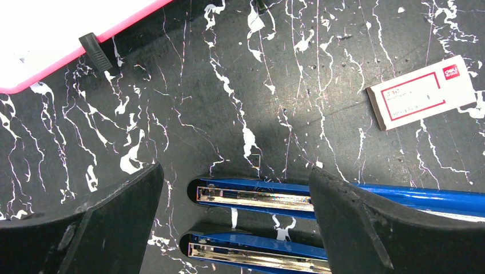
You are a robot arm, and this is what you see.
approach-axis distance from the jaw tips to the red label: 81 mm.
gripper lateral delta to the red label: Right by 168 mm.
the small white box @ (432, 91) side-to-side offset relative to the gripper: Right by 156 mm.
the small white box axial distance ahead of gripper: 72 mm.
